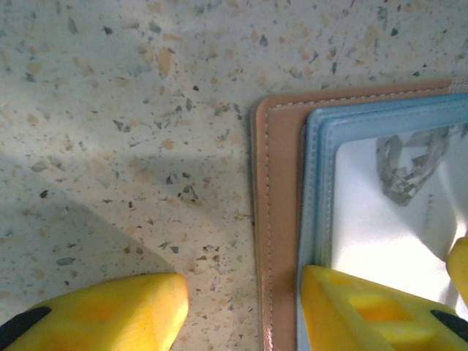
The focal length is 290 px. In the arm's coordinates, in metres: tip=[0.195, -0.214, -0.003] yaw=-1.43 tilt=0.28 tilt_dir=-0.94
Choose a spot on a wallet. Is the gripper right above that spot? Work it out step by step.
Wallet: at (278, 116)
Spot straight below the gripper: (237, 279)
Offset right in the image ≈ 0.010 m
Offset up in the image ≈ 0.053 m
Image right, in the arm's axes = (cos(yaw), sin(yaw)) = (cos(-1.43), sin(-1.43)) = (0.140, -0.990)
Image up, in the arm's axes = (-sin(yaw), cos(yaw)) = (0.990, 0.140)
Move = offset right · image right + offset up · image up = 0.010 · (0.140, -0.990) + 0.053 · (0.990, 0.140) = (0.054, -0.002) m
New position = tip + move = (0.195, -0.214) + (0.054, -0.002) = (0.249, -0.216) m
Length of the move = √(0.054² + (-0.002)²) = 0.054 m
Lined up (within 0.02 m)? 0.054 ≥ 0.02, so no
